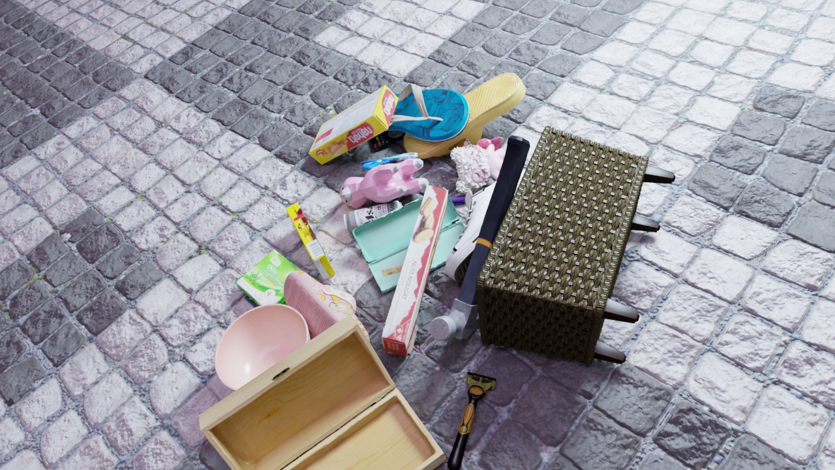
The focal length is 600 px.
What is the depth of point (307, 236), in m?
1.068
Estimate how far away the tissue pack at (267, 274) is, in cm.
105.4
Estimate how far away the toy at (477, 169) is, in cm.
109.8
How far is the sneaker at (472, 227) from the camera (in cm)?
101.4
